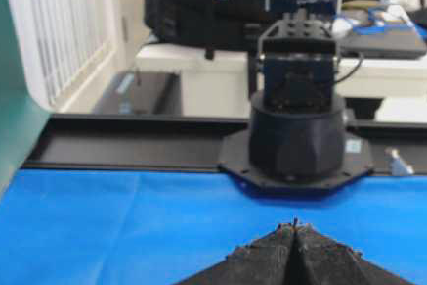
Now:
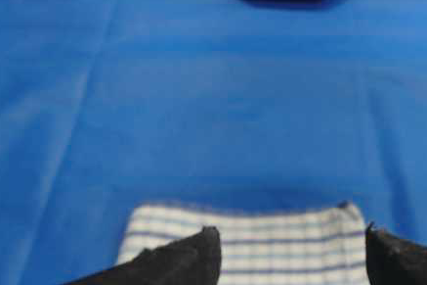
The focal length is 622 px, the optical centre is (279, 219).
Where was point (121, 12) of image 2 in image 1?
[137, 207]
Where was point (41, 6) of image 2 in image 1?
[63, 200]
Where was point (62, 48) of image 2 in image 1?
[79, 239]
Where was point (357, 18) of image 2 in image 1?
[357, 215]
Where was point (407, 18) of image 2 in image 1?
[404, 215]
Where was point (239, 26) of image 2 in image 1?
[247, 222]
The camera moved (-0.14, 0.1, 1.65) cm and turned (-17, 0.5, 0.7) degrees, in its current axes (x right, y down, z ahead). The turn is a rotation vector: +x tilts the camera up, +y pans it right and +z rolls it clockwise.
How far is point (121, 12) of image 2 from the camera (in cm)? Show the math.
In image 1: (137, 207)
Lens distortion: small
Without the rotation = (137, 207) rotated by (17, -0.5, -0.7) degrees = (122, 17)
Disparity in y = 17 − 12 = 5 px, too small to triangulate
Depth by eye ≈ 70.2 cm
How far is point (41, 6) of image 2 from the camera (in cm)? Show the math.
In image 1: (63, 200)
Lens distortion: small
Without the rotation = (63, 200) rotated by (17, -0.5, -0.7) degrees = (43, 10)
Disparity in y = 10 − 6 = 4 px, too small to triangulate
Depth by eye ≈ 71.0 cm
